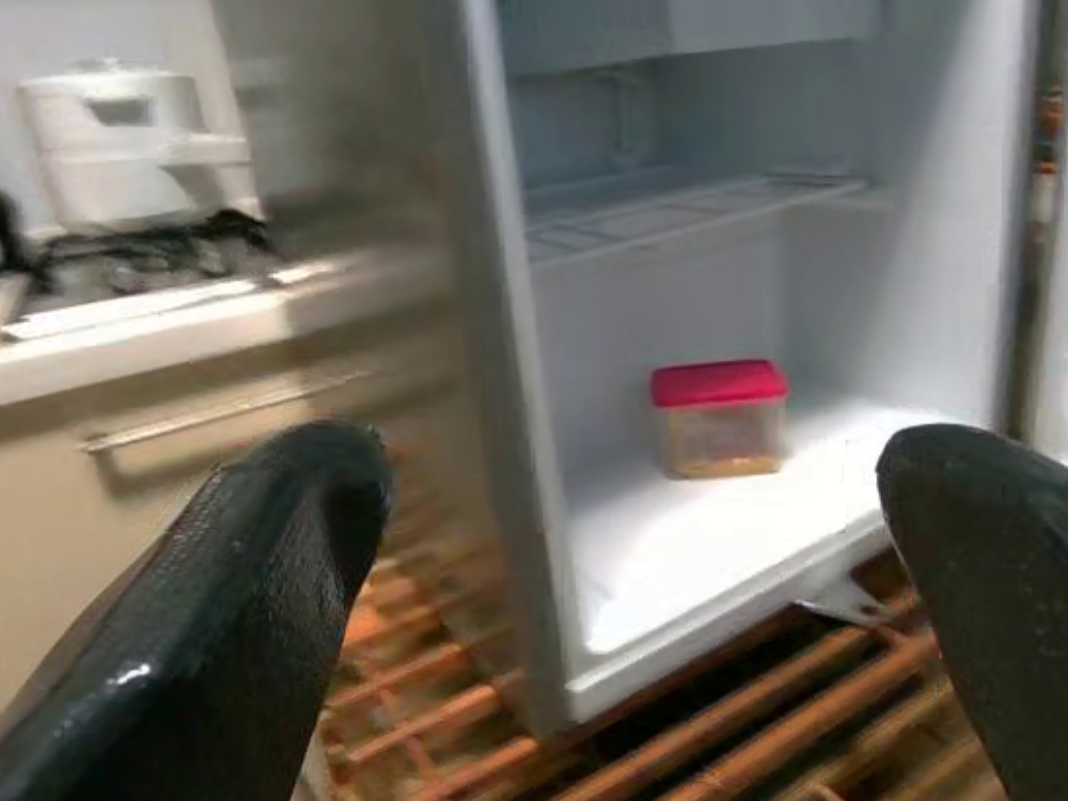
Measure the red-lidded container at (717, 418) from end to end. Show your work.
Real span ≈ 8.3 cm
Edges: (663, 423), (784, 413)
Apparent span = sqrt((784 - 663)^2 + (423 - 413)^2) = 121 px
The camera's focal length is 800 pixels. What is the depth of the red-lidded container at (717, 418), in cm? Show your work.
Depth = focal length * real span / apparent span = 800 * 8.3 / 121 = 54.9 cm
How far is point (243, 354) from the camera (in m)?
0.702
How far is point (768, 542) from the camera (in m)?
0.492
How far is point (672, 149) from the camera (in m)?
0.752
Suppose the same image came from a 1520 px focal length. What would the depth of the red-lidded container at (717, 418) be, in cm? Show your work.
Depth = focal length * real span / apparent span = 1520 * 8.3 / 121 = 104.3 cm
